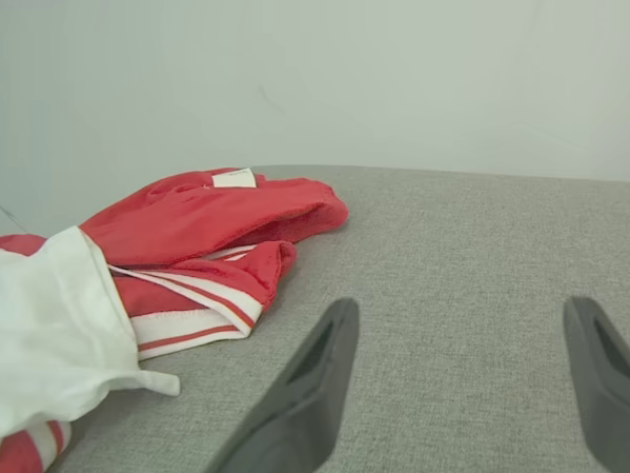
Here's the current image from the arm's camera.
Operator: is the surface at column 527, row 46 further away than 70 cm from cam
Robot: no
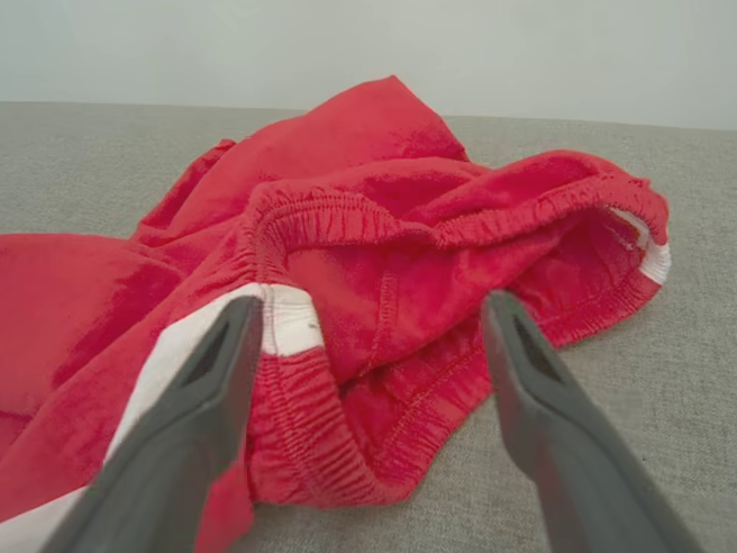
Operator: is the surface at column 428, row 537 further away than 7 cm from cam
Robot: yes
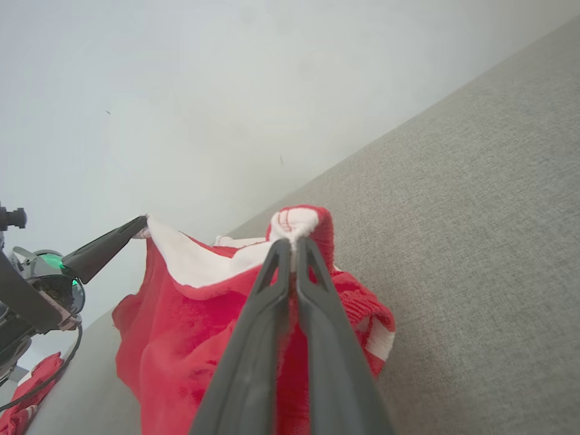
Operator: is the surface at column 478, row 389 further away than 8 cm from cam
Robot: yes
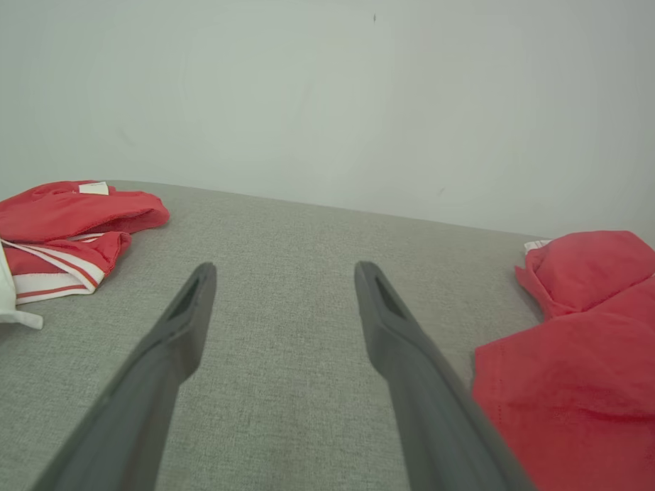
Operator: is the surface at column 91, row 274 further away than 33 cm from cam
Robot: no
